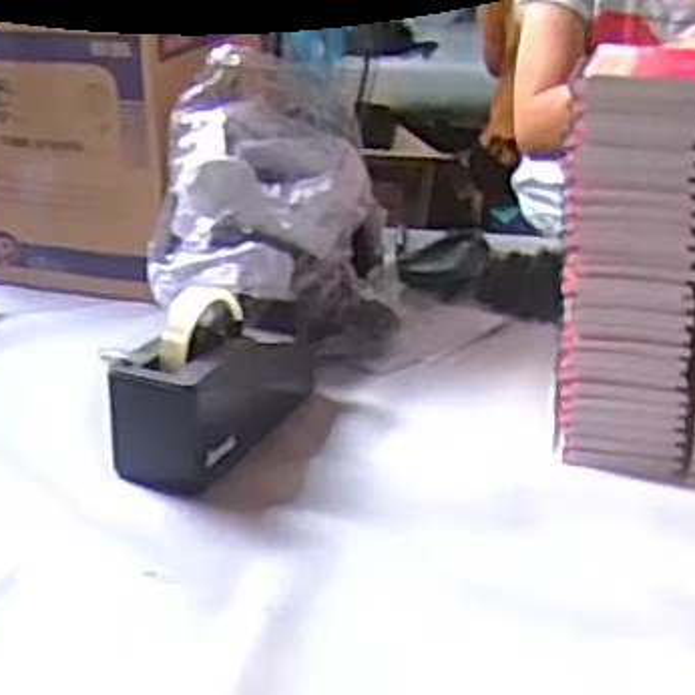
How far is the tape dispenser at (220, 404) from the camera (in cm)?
89.9
